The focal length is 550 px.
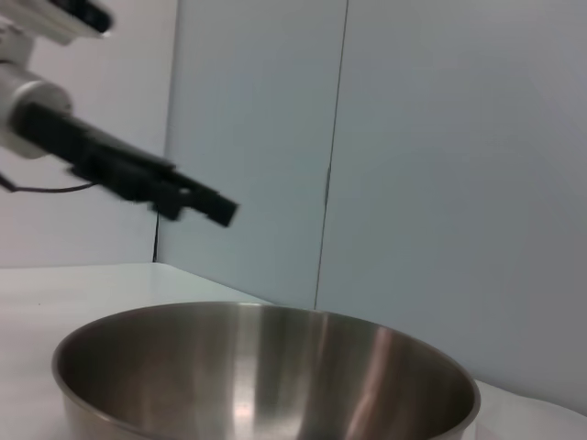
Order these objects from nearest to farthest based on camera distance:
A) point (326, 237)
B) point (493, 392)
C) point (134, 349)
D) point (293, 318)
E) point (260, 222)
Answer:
point (134, 349)
point (293, 318)
point (493, 392)
point (326, 237)
point (260, 222)

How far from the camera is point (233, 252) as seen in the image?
2.824 feet

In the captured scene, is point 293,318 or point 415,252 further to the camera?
point 415,252

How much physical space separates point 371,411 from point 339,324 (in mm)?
61

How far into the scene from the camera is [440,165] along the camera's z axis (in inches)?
23.72

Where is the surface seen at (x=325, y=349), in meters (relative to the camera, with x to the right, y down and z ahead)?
(0.018, 0.090, 0.389)

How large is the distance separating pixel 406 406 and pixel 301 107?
0.496m

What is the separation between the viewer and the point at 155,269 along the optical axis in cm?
94.5

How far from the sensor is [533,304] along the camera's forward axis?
0.533 metres

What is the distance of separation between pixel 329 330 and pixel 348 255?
31.0 cm

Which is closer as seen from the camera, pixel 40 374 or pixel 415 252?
pixel 40 374

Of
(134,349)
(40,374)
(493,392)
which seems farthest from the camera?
(493,392)

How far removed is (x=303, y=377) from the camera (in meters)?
0.386

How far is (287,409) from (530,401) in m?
0.272

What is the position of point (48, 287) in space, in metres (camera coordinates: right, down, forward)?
(-0.335, 0.088, 0.747)

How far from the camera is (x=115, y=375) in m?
0.331

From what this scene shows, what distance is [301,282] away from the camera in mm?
757

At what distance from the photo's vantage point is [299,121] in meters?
0.758

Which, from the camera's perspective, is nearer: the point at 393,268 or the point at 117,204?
the point at 393,268

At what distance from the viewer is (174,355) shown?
1.215 ft

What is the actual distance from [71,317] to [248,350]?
0.324m

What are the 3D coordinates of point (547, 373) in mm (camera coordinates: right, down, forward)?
(231, 142, 523)

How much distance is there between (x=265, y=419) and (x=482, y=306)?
0.289 m
